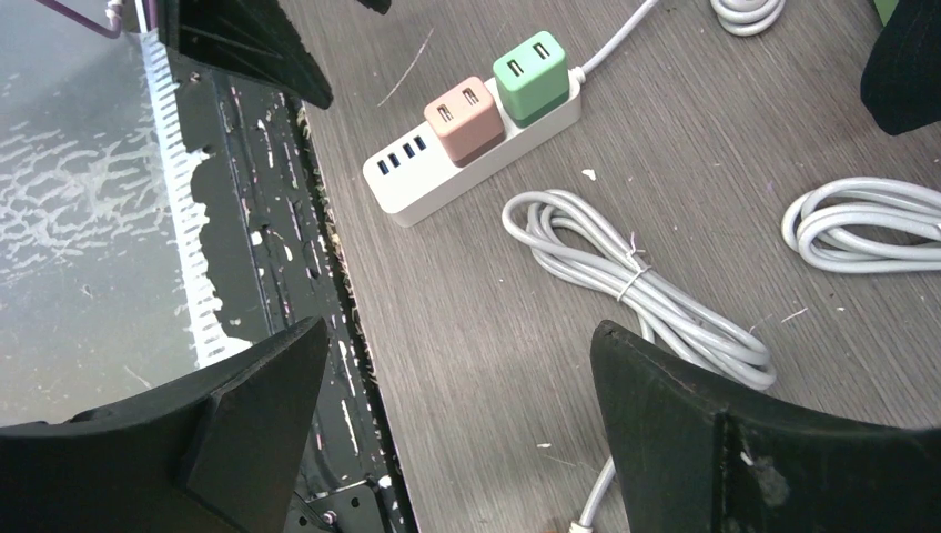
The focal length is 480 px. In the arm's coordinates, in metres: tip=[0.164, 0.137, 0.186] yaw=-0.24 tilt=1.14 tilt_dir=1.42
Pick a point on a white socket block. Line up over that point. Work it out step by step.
White socket block: at (420, 183)
Spot straight below the gripper: (513, 367)
Gap right in the picture: about -0.057 m
Gap up in the picture: about 0.122 m
Picture right, in the arm's axes = (cos(yaw), sin(yaw)) = (cos(-0.24), sin(-0.24)) = (0.971, -0.238)
Picture up, in the arm's axes = (-sin(yaw), cos(yaw)) = (0.238, 0.971)
Move = gap right * picture right + gap up * picture up = -0.057 * (0.971, -0.238) + 0.122 * (0.238, 0.971) = (-0.026, 0.132) m
New position = tip + move = (0.164, 0.137) + (-0.026, 0.132) = (0.138, 0.269) m
Length of the move = sqrt((-0.026)^2 + 0.132^2) = 0.135 m
Lined up before the move (within 0.02 m)? 0.135 >= 0.02, so no
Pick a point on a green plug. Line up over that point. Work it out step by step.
Green plug: at (530, 71)
Spot straight below the gripper: (513, 367)
Gap right in the picture: about 0.024 m
Gap up in the picture: about 0.162 m
Picture right, in the arm's axes = (cos(yaw), sin(yaw)) = (cos(-0.24), sin(-0.24)) = (0.971, -0.238)
Picture up, in the arm's axes = (-sin(yaw), cos(yaw)) = (0.238, 0.971)
Move = gap right * picture right + gap up * picture up = 0.024 * (0.971, -0.238) + 0.162 * (0.238, 0.971) = (0.062, 0.152) m
New position = tip + move = (0.164, 0.137) + (0.062, 0.152) = (0.226, 0.289) m
Length of the move = sqrt(0.062^2 + 0.152^2) = 0.164 m
Lined up before the move (within 0.02 m)? 0.164 >= 0.02, so no
